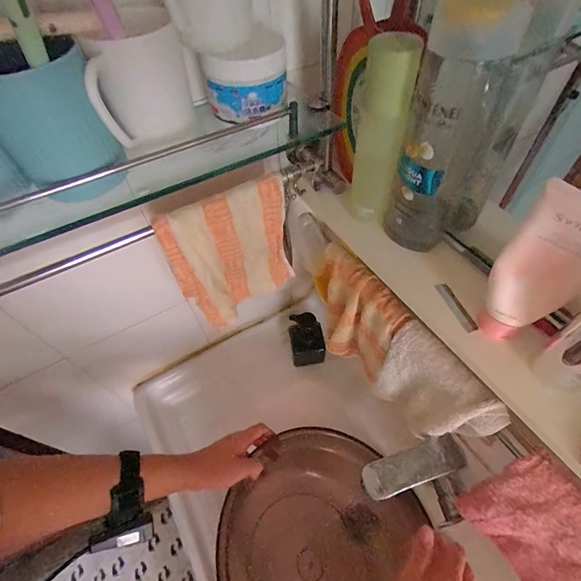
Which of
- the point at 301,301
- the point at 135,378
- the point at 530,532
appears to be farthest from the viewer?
the point at 301,301

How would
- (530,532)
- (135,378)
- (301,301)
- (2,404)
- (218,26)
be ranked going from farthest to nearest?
1. (301,301)
2. (135,378)
3. (2,404)
4. (530,532)
5. (218,26)

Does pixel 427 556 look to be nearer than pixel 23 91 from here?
No

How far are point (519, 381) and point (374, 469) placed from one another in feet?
0.635

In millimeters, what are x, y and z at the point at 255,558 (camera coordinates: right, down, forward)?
(-53, 403, 516)

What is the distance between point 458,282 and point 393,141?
0.587ft

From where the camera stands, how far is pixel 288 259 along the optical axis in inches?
20.47

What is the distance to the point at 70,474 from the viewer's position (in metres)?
0.396

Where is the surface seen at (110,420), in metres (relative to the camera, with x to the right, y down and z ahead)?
(-0.334, 0.241, 0.637)

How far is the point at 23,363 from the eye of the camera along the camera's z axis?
49.2cm

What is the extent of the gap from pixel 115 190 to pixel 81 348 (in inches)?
13.50

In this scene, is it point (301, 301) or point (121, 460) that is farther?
point (301, 301)

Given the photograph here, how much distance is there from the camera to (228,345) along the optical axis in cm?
72.3

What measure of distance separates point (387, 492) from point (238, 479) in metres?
0.201

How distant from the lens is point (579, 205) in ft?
0.682

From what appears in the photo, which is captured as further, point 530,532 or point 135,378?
point 135,378

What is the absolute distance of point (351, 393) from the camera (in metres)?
0.682

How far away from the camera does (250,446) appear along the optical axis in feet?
1.713

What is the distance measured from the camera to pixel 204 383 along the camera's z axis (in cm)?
69.9

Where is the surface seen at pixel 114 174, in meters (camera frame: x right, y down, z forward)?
(-0.140, -0.092, 0.272)

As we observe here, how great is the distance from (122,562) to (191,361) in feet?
1.114

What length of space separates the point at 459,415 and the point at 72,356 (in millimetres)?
543

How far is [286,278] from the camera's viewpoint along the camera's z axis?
53.6cm
